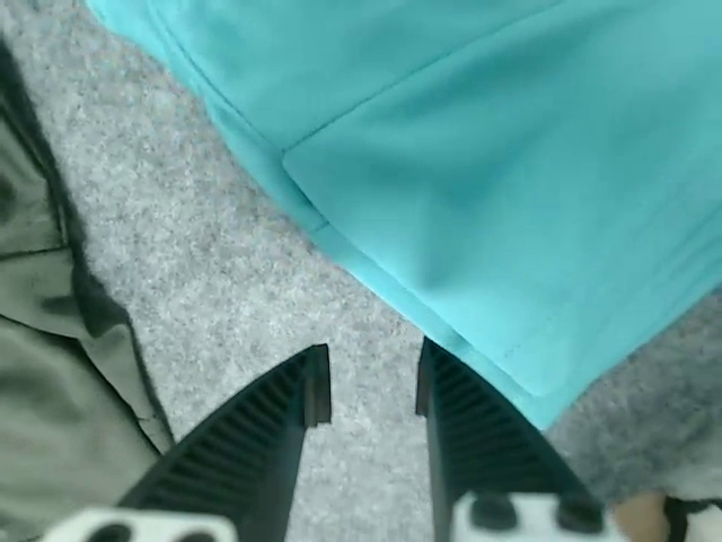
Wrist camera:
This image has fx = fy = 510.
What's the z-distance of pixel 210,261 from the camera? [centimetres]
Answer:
Roughly 15.8 centimetres
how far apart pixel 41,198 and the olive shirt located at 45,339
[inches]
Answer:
Roughly 1.8 inches
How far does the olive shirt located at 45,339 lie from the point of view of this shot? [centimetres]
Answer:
Roughly 15.9 centimetres
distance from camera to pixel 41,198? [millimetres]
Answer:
Roughly 144 millimetres
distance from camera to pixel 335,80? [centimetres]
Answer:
Roughly 13.8 centimetres
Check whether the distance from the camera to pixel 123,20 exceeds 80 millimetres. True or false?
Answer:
True
